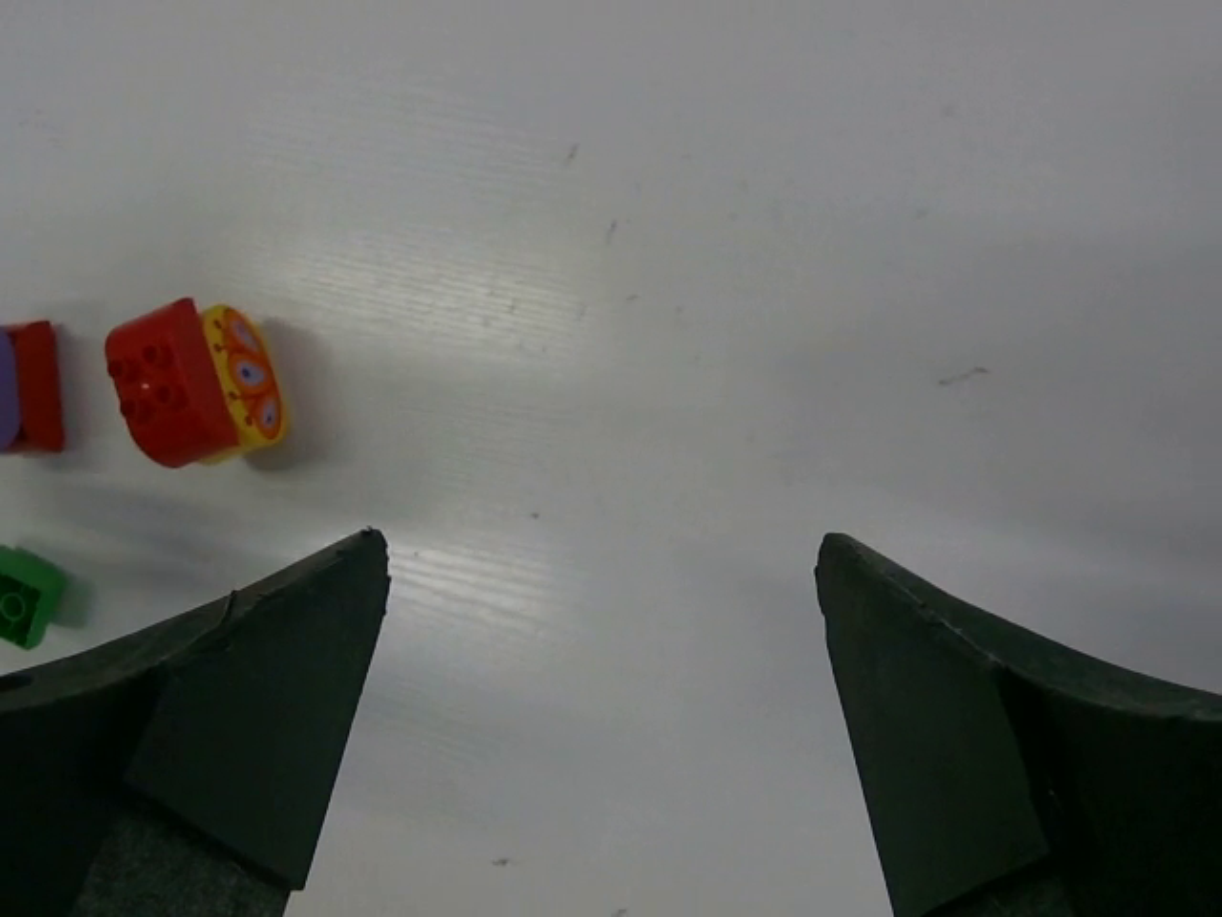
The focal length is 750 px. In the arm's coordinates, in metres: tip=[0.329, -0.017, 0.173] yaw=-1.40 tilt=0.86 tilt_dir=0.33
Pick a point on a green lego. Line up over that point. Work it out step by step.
Green lego: at (31, 583)
Where the gripper would land: (689, 488)
Offset right in the picture ~ -0.300 m
Offset up in the picture ~ -0.048 m
Picture right, in the arm's axes = (cos(yaw), sin(yaw)) = (cos(-1.40), sin(-1.40)) = (0.170, -0.985)
Picture up, in the arm's axes = (-sin(yaw), cos(yaw)) = (0.985, 0.170)
Move = offset right * picture right + offset up * picture up = -0.300 * (0.170, -0.985) + (-0.048) * (0.985, 0.170) = (-0.098, 0.287) m
Target = tip + move = (0.329, -0.017) + (-0.098, 0.287) = (0.231, 0.270) m
Length of the move = sqrt((-0.098)**2 + 0.287**2) = 0.303 m
Lined up to begin with (within 0.02 m)? 0.303 >= 0.02, so no
